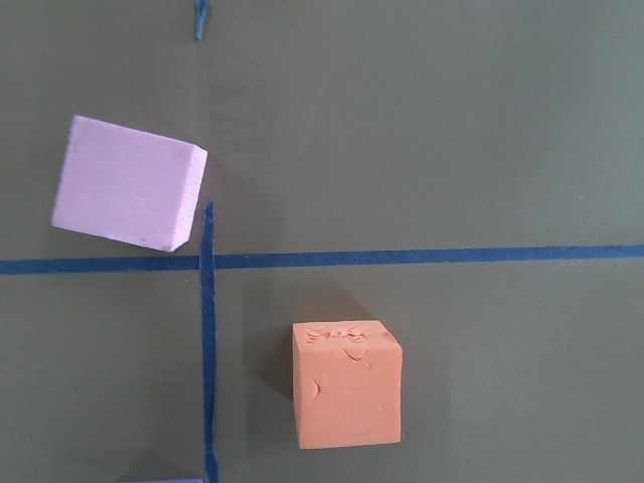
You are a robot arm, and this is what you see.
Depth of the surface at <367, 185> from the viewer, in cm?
34.2 cm.
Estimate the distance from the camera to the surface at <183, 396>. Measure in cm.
34.2 cm.
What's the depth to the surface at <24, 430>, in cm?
33.1 cm.
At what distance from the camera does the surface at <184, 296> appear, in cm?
33.5 cm.
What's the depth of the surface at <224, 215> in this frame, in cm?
33.2 cm.
